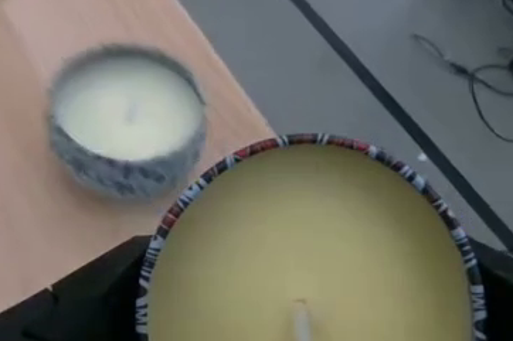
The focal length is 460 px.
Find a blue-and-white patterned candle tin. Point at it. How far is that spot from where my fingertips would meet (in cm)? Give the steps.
Where the fingertips would meet: at (292, 248), depth ≈ 10.9 cm
Blue-and-white patterned candle tin: at (126, 101), depth ≈ 18.4 cm
Forward = object depth - fingertip depth = 18.4 - 10.9 = 7.5 cm
Right of the fingertips ≈ -5.9 cm
Down from the fingertips ≈ -4.6 cm
Distance = sqrt(forward^2 + right^2 + down^2) = sqrt(7.5^2 + (-5.9)^2 + (-4.6)^2) = 10.6 cm
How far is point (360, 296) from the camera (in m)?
0.078
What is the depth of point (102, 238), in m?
0.184
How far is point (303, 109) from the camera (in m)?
1.654
